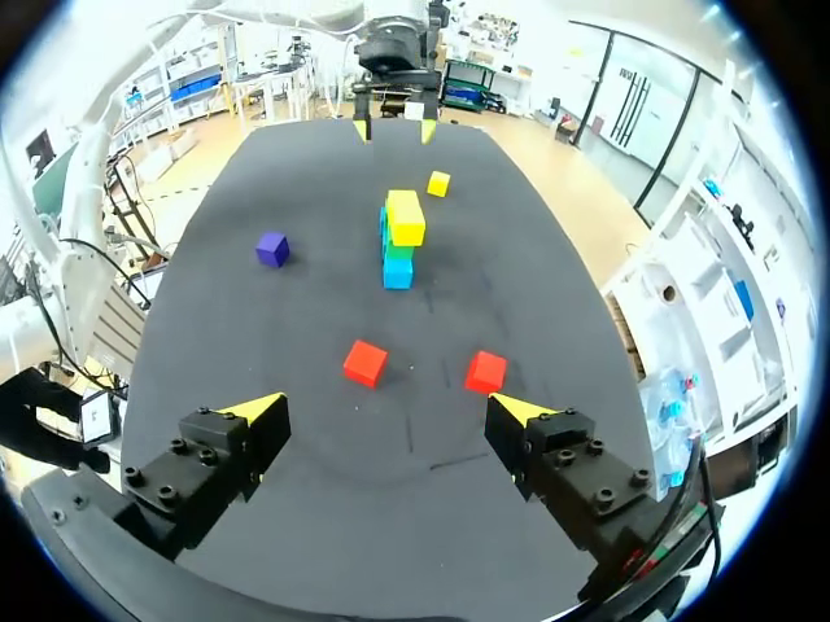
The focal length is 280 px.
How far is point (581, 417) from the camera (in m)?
0.07
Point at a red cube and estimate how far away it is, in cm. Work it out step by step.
Pixel: (365, 363)
Edges: (347, 355), (382, 371)
Apparent size = √((382 - 347)² + (371 - 355)²) = 38 px
Physical size ≈ 3.3 cm
Distance from the camera = focal length × physical size / apparent size = 280 × 3.3 / 38 = 24.3 cm
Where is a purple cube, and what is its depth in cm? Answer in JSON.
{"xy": [272, 249], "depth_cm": 30.1}
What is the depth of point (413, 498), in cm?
19.8
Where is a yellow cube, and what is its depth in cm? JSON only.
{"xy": [407, 226], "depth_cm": 25.7}
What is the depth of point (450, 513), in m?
0.19
